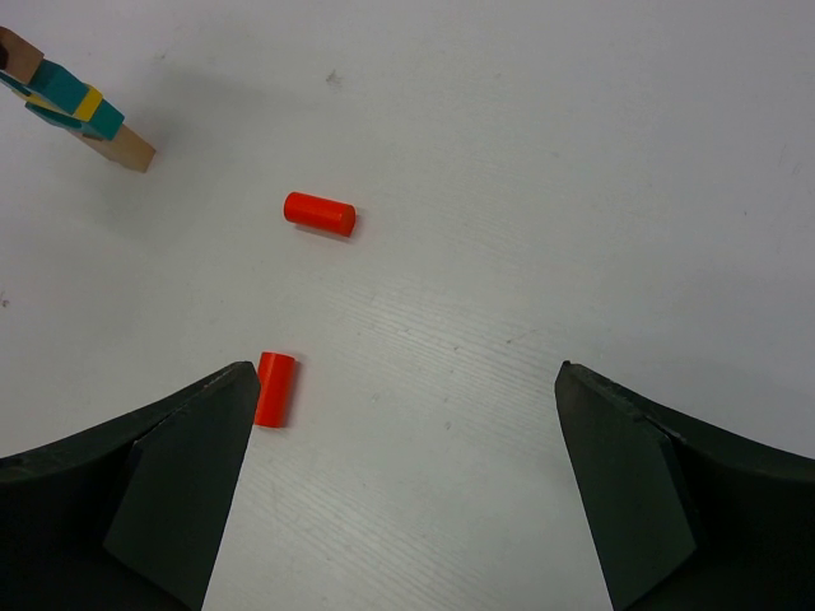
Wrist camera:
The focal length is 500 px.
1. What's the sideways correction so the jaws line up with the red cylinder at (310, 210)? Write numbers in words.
Left by seven centimetres
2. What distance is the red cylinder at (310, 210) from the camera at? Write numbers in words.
Thirty-seven centimetres
